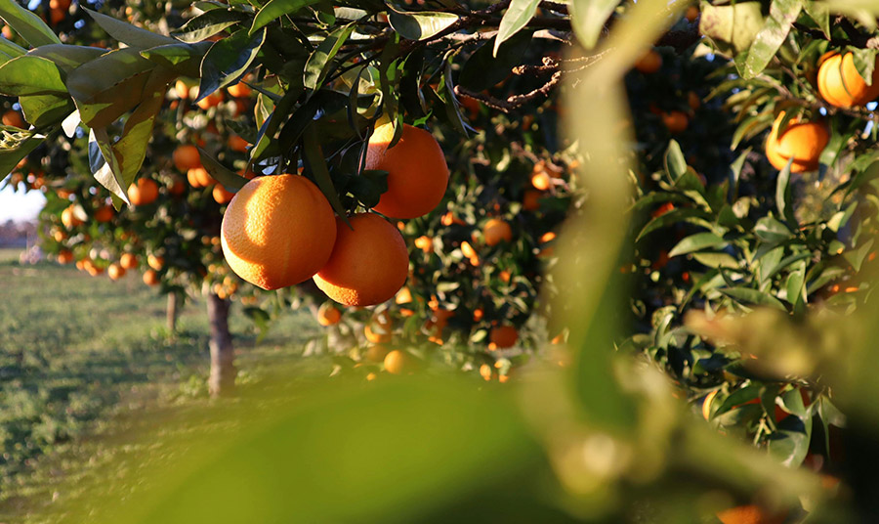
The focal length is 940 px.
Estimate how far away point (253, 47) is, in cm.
65.3
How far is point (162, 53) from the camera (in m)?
0.641
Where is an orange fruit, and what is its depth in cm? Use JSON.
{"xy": [278, 232], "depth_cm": 64.8}
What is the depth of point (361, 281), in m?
0.696
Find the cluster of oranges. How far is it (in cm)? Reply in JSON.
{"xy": [332, 242], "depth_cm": 68.7}
